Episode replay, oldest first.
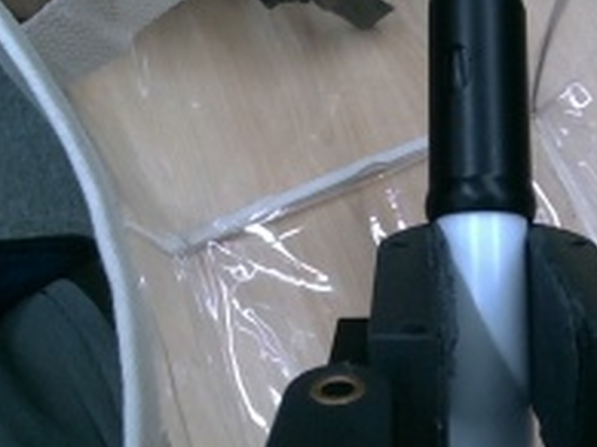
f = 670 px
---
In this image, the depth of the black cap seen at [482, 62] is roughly 4.7 inches.
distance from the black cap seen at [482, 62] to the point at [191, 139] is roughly 10.8 inches
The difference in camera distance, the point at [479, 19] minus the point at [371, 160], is -8.9 inches.
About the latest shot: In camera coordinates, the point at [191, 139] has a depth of 14.9 inches.
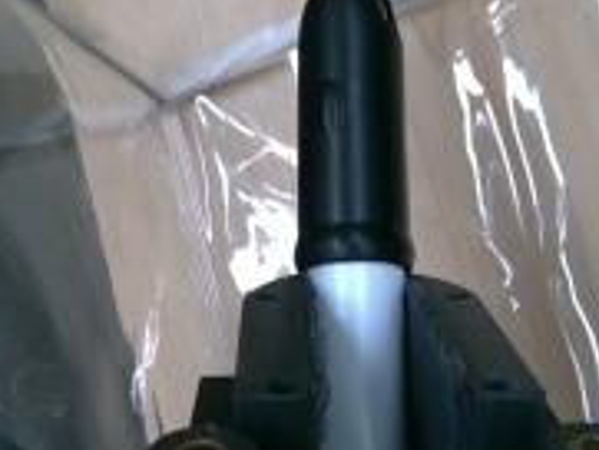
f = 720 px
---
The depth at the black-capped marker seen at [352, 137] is 4.1 inches.
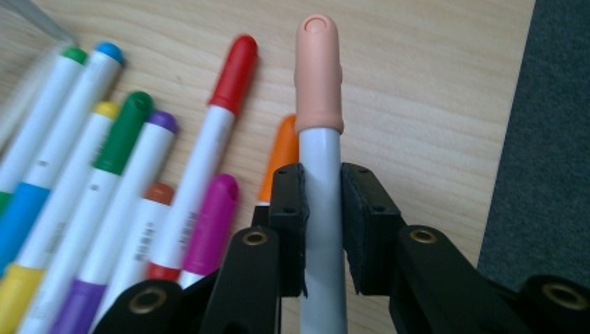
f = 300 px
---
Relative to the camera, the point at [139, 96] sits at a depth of 6.5 inches.
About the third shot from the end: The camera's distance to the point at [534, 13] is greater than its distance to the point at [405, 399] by 11.6 inches.
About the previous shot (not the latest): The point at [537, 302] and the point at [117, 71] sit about 6.2 inches from each other.
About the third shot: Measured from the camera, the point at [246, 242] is 2.7 inches away.
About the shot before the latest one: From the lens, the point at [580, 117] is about 8.2 inches away.
